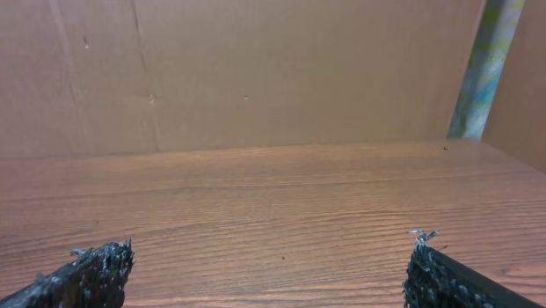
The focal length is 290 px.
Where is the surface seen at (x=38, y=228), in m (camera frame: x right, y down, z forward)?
(-0.326, 0.103, 0.391)

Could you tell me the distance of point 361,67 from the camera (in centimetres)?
59.1

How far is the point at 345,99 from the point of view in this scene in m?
0.616

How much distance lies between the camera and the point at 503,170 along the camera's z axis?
53.1 centimetres

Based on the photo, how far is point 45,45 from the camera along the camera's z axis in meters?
0.520

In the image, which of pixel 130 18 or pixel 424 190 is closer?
pixel 424 190

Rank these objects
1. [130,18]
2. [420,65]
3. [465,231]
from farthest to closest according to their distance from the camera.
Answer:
[420,65] > [130,18] > [465,231]

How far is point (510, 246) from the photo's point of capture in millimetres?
350

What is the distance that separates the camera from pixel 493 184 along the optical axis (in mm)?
485

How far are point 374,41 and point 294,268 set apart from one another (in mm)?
471

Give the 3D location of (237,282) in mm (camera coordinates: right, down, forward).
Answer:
(-38, 139, 306)

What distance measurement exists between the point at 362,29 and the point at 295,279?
481 millimetres

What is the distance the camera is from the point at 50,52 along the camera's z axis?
52.5 centimetres

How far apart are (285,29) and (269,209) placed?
1.133 feet

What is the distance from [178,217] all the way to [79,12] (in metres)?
0.414

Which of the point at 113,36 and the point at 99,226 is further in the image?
the point at 113,36

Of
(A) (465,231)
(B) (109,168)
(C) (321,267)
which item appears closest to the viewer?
(C) (321,267)

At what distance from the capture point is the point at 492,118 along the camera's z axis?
24.99 inches

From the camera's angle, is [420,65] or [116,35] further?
[420,65]

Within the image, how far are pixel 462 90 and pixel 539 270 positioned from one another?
0.437 m

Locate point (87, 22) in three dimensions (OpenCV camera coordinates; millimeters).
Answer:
(-337, -239, 511)

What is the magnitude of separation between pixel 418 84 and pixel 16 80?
812 mm

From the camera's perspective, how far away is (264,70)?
1.891 ft
